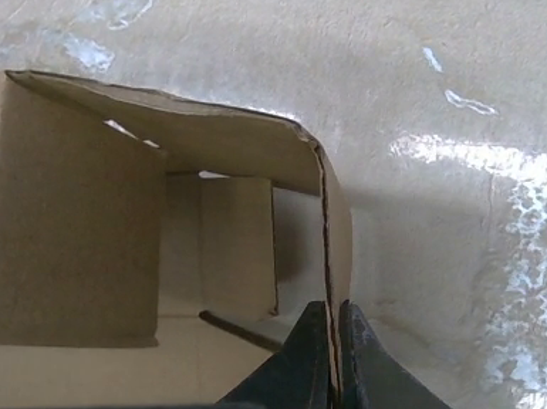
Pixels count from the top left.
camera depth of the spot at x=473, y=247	0.181 m
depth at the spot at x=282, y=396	0.083 m
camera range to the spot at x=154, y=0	0.216 m
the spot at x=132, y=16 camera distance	0.219 m
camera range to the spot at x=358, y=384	0.086 m
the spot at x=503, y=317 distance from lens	0.177 m
